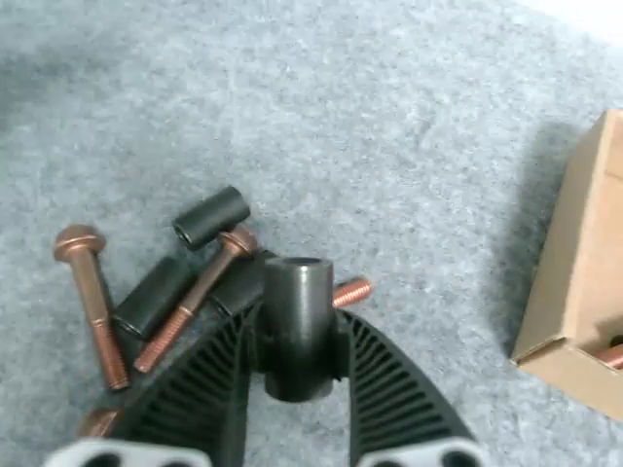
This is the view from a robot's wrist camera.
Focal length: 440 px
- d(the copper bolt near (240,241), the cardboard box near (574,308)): 14 cm.
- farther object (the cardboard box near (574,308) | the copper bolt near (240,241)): The copper bolt.
